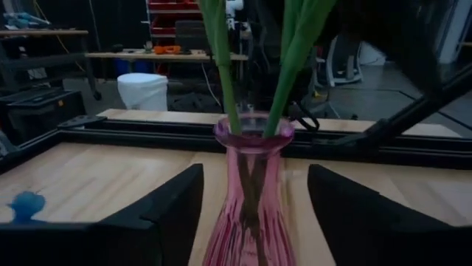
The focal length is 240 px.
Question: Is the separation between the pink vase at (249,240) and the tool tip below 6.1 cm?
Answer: yes

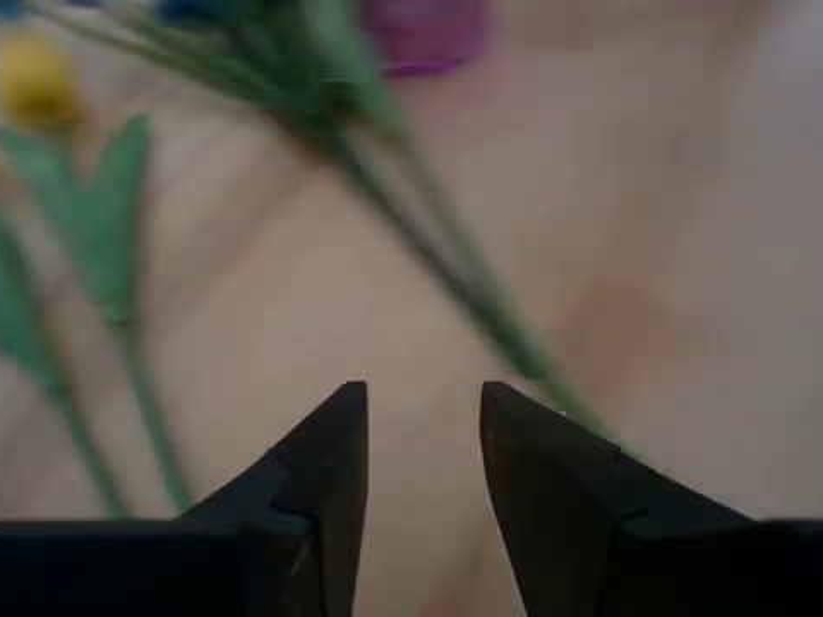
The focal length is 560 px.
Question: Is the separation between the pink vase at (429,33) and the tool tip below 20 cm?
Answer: yes

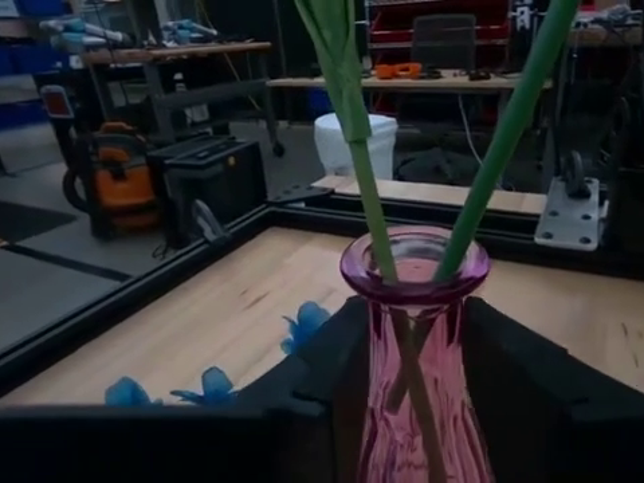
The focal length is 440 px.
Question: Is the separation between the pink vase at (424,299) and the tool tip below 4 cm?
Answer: yes

